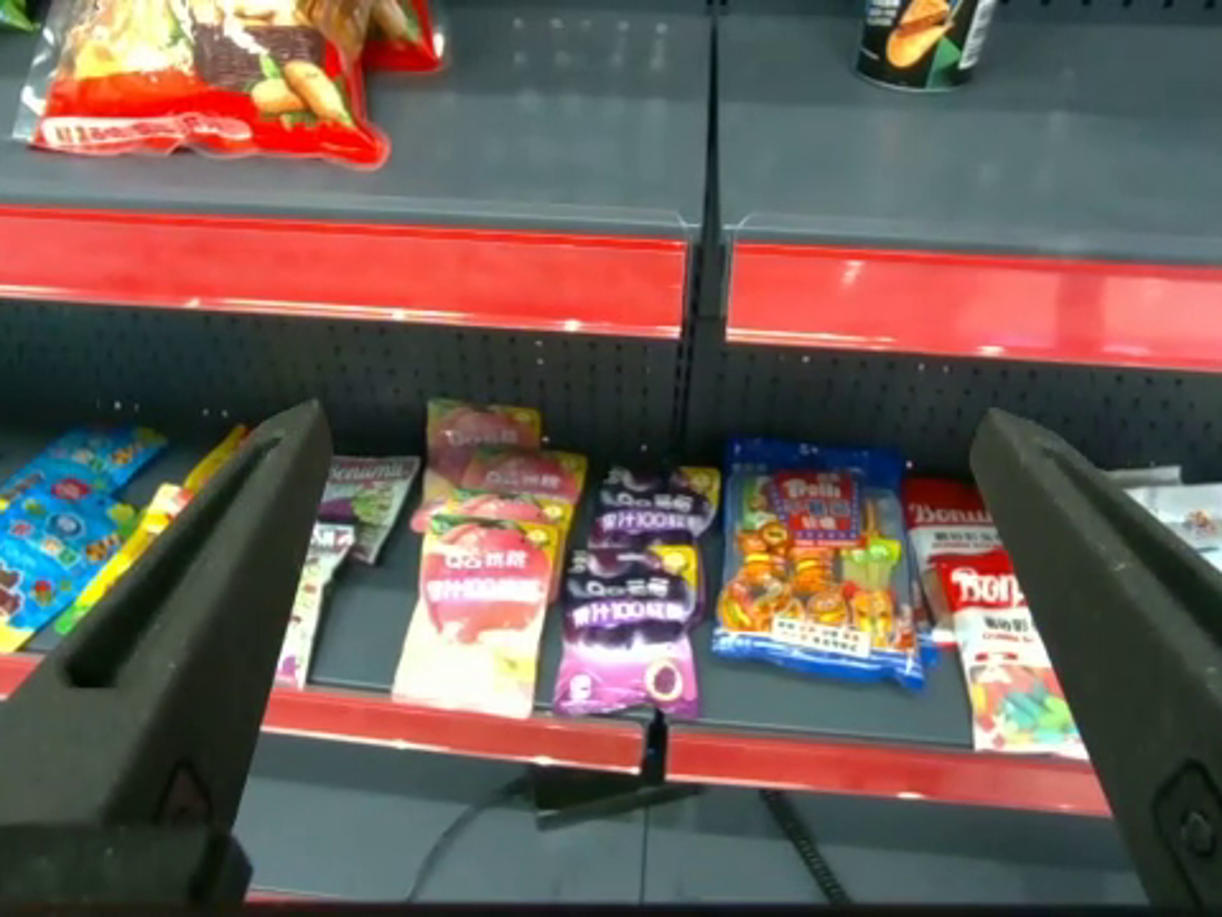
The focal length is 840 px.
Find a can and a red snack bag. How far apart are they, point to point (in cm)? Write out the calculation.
Can: pixel (938, 36), depth ≈ 43.4 cm
Red snack bag: pixel (225, 77), depth ≈ 39.2 cm
Gap in the image plane ≈ 35.4 cm
Depth gap = 43.4 - 39.2 = 4.2 cm
Total distance = √(gap in the image plane² + depth gap²) = √(35.4² + 4.2²) = 35.6 cm
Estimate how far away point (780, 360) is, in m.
0.73
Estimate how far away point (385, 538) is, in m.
0.73
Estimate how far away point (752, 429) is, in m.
0.79
